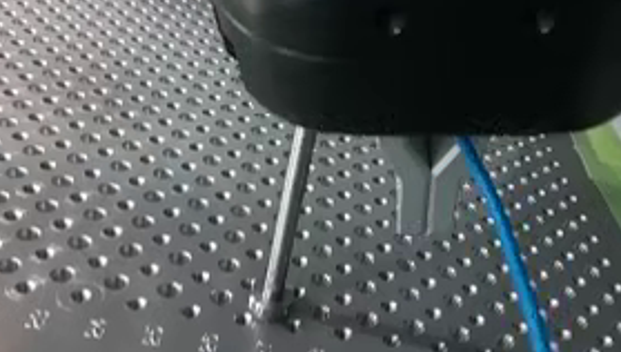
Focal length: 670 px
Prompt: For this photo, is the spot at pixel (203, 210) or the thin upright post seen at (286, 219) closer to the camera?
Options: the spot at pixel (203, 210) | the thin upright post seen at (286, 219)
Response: the thin upright post seen at (286, 219)

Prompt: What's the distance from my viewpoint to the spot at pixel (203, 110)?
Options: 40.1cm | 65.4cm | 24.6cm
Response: 40.1cm

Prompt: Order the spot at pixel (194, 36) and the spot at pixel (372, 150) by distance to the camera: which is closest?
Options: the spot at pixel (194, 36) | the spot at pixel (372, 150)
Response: the spot at pixel (372, 150)

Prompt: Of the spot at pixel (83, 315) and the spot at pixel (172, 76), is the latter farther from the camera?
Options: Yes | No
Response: Yes

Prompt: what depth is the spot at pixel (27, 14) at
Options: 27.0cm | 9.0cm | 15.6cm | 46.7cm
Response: 46.7cm

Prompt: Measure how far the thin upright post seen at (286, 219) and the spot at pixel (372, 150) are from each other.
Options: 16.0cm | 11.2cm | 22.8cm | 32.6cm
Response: 16.0cm

